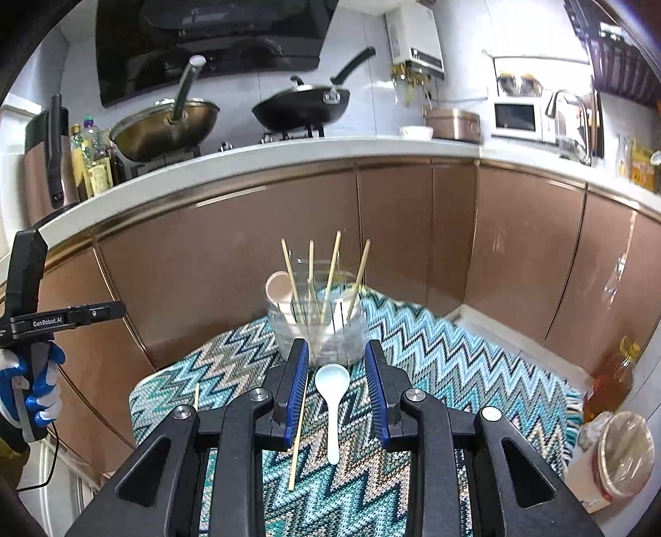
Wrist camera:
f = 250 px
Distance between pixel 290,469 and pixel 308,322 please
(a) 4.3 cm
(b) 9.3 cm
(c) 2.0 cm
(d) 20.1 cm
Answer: d
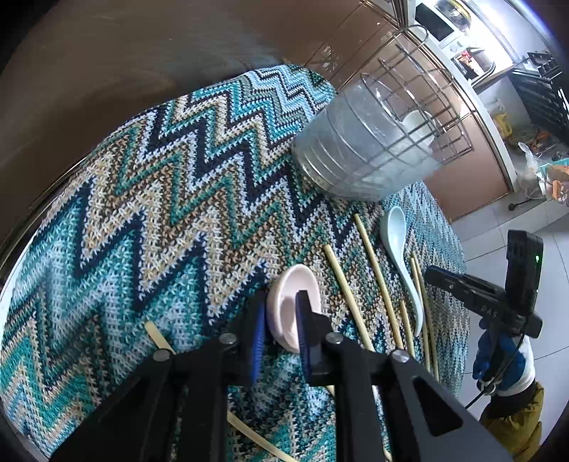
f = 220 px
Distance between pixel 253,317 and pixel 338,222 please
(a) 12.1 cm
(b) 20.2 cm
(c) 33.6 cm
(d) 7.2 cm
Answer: a
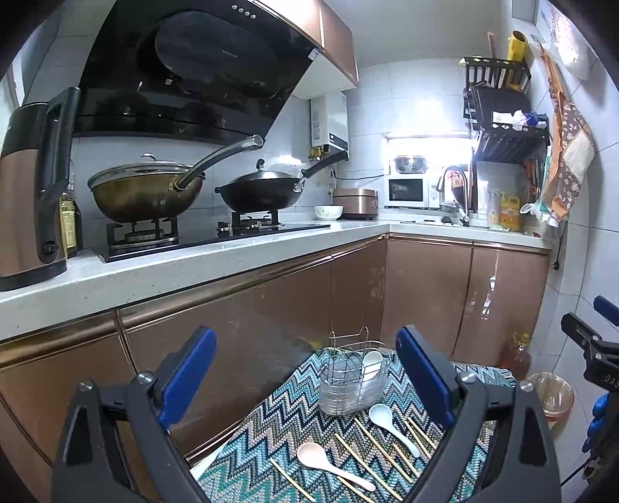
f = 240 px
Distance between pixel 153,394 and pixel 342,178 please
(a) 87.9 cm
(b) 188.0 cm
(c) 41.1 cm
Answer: b
